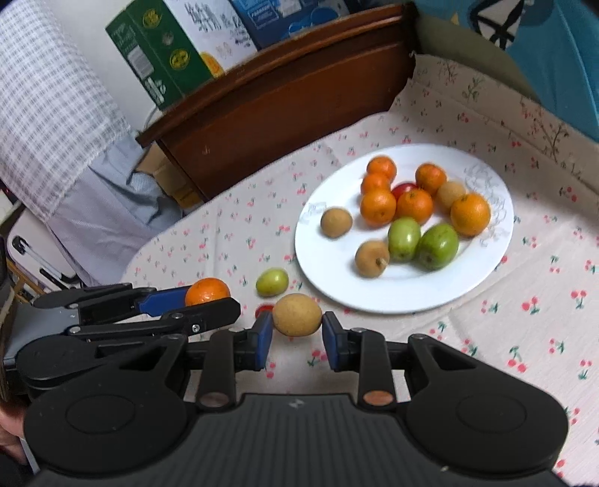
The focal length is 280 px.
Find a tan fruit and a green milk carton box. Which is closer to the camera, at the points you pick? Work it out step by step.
Tan fruit: pixel (373, 257), depth: about 20.0 cm
Green milk carton box: pixel (130, 41), depth: about 27.6 cm
Depths: 20.0 < 27.6
Closer to the camera: tan fruit
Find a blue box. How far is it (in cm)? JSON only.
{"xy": [271, 21], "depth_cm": 46.4}
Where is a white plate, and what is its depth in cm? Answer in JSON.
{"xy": [404, 288], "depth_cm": 19.1}
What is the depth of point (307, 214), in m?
0.288
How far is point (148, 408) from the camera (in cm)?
4.8
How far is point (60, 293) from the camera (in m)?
0.159
